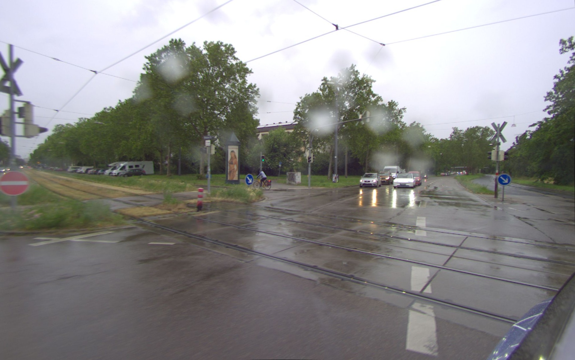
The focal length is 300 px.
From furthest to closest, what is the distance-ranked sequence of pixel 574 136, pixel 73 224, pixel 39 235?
1. pixel 574 136
2. pixel 73 224
3. pixel 39 235

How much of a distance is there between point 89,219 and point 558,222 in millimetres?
13097

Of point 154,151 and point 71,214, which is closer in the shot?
point 71,214

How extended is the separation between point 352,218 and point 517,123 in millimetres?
46927

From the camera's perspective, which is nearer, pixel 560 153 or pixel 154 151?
pixel 560 153

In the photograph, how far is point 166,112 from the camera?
33.8 metres

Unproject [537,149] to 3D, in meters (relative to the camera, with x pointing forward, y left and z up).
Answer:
(37.63, -32.17, 3.32)

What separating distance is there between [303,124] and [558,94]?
81.9 ft

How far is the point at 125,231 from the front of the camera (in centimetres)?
702

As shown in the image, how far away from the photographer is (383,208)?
1138cm

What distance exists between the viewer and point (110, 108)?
6840cm

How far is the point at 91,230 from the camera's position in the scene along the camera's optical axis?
736 cm

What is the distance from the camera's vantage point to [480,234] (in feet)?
23.6

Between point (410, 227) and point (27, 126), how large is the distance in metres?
12.5

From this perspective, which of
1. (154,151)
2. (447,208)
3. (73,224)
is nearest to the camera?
(73,224)

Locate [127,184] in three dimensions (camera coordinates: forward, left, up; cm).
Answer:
(2374, 1249, -62)

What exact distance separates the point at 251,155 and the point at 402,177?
31.4 meters

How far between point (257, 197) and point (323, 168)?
53.5 metres

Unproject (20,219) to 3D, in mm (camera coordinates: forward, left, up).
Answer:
(7034, 6217, -964)

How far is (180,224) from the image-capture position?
312 inches

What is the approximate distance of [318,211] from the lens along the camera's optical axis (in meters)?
10.9

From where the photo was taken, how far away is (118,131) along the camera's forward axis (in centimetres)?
5705

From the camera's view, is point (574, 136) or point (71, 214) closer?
point (71, 214)
